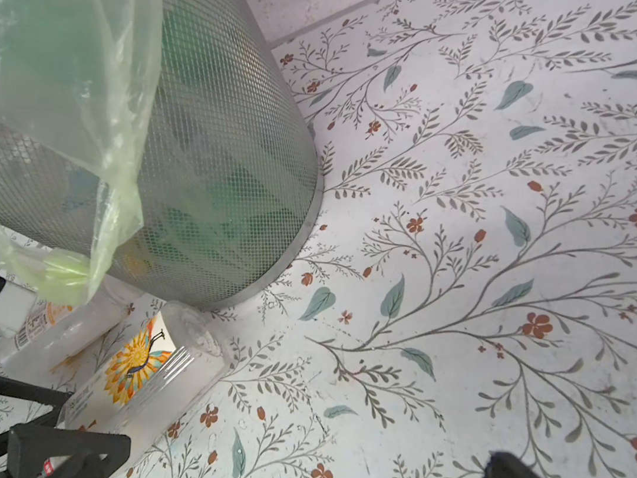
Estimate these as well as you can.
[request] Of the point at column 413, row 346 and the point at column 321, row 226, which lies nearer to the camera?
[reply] The point at column 413, row 346
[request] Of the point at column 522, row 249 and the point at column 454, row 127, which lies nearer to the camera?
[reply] The point at column 522, row 249
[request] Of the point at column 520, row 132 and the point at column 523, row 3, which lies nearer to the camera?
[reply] The point at column 520, row 132
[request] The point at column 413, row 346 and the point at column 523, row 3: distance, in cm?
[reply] Approx. 31.7 cm
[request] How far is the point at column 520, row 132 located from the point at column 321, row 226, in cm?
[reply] Approx. 17.1 cm
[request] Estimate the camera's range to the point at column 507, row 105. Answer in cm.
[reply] Approx. 33.5 cm
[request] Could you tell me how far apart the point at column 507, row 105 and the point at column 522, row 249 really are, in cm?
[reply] Approx. 12.4 cm
